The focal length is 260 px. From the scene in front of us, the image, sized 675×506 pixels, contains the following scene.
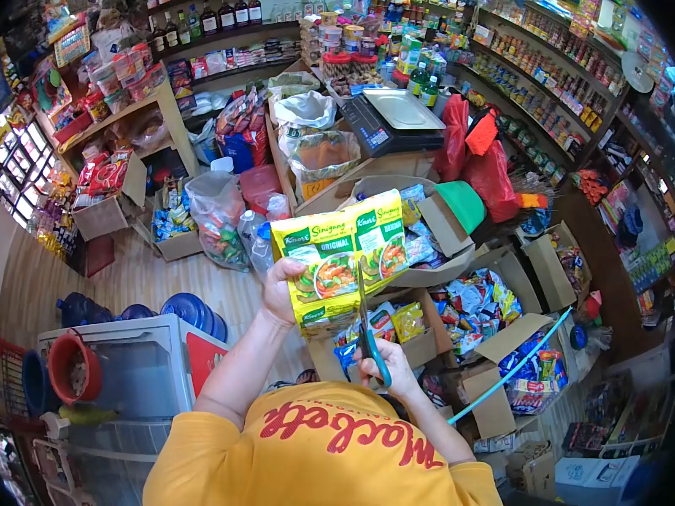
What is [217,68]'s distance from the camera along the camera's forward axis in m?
1.230

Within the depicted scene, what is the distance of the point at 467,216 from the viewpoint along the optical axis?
2.807 ft

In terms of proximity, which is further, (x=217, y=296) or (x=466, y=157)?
(x=217, y=296)

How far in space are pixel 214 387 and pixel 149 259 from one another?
1.592m

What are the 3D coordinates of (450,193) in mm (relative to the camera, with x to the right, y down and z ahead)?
(427, -223, 892)

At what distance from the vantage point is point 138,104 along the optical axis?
98.2 cm

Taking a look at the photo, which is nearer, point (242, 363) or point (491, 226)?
point (242, 363)

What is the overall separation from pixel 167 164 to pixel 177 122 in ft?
1.029

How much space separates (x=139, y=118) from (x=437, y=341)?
2.132 m

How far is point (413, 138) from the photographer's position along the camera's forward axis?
81.4 centimetres

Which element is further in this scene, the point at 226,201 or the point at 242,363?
the point at 226,201

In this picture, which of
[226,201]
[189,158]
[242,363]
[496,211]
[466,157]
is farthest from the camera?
[189,158]

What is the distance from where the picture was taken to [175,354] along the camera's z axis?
1.771 ft

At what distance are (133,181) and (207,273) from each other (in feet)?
2.357

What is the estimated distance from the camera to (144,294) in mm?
1285

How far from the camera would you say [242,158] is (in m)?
1.501

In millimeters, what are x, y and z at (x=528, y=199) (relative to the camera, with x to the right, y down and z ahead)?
(673, -183, 711)

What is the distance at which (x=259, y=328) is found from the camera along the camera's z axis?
334 mm

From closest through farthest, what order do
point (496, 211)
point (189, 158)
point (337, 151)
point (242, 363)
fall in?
point (242, 363)
point (496, 211)
point (337, 151)
point (189, 158)

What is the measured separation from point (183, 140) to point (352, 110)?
1197mm

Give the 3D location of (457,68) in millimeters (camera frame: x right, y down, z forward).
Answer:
(1190, -1783, 1837)

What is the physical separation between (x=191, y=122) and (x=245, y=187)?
753 mm

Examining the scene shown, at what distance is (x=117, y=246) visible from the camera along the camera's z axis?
133.8cm
